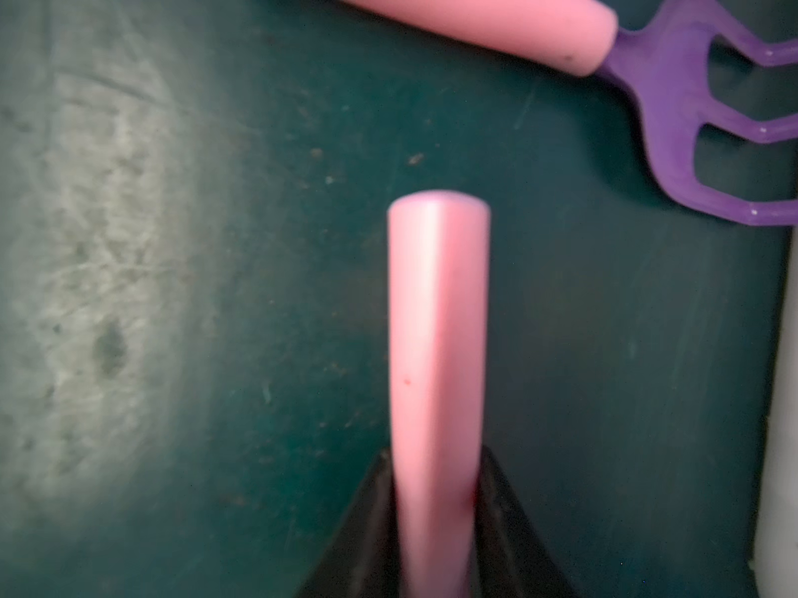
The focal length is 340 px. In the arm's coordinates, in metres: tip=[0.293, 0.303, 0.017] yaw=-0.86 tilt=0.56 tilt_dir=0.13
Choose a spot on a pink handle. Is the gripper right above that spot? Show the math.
Pink handle: pixel (562, 34)
Spot straight below the gripper: (428, 477)
Gap right in the picture ≈ 0.035 m
Gap up in the picture ≈ 0.119 m
Picture right, in the arm's axes = (cos(yaw), sin(yaw)) = (cos(-0.86), sin(-0.86)) = (0.652, -0.758)
Picture up, in the arm's axes = (-sin(yaw), cos(yaw)) = (0.758, 0.652)
Move = gap right × picture right + gap up × picture up = 0.035 × (0.652, -0.758) + 0.119 × (0.758, 0.652) = (0.113, 0.051) m
New position = tip + move = (0.293, 0.303) + (0.113, 0.051) = (0.406, 0.354) m
Distance to move = √(0.113² + 0.051²) = 0.124 m
Lined up (within 0.02 m)? 0.124 ≥ 0.02, so no
